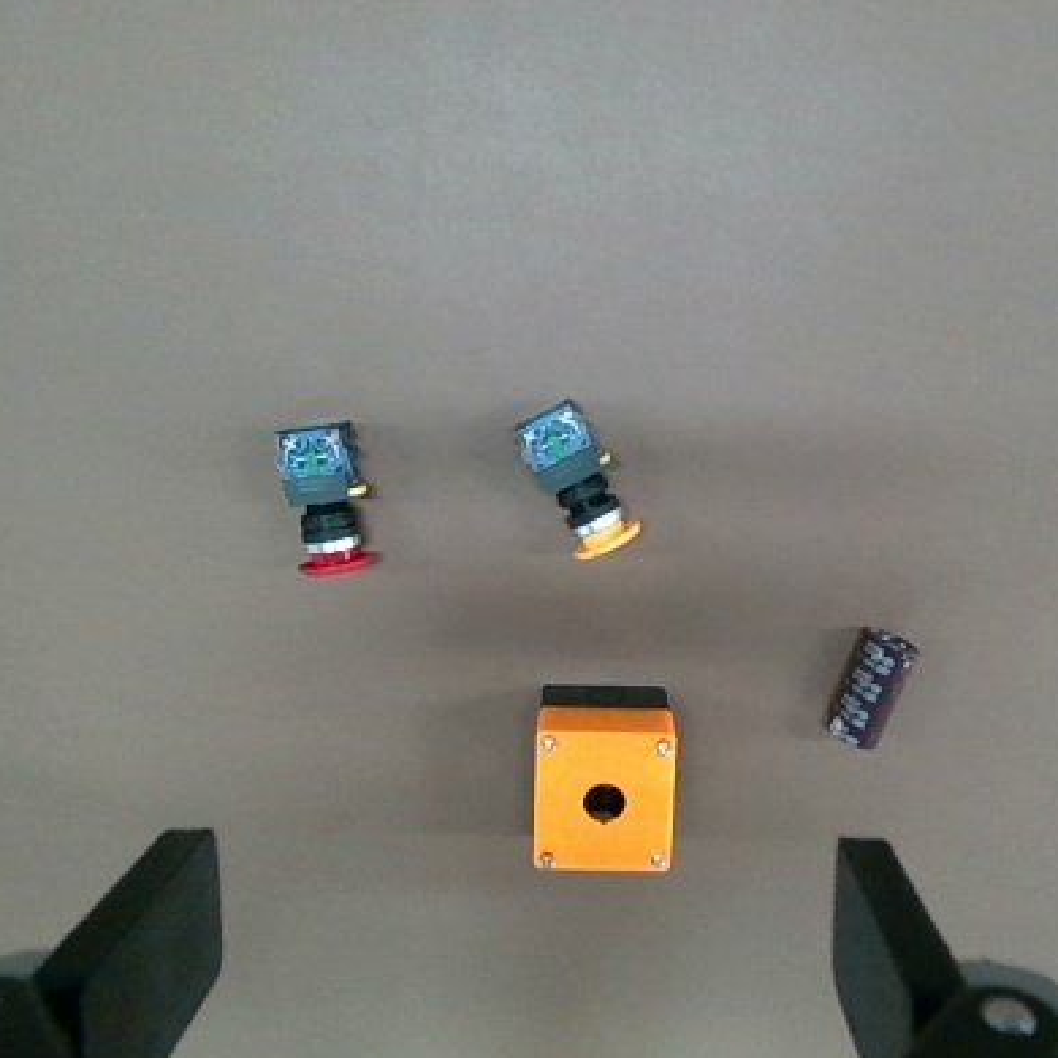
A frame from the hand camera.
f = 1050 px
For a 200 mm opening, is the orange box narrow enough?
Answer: yes
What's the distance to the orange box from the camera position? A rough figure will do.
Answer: 541 mm
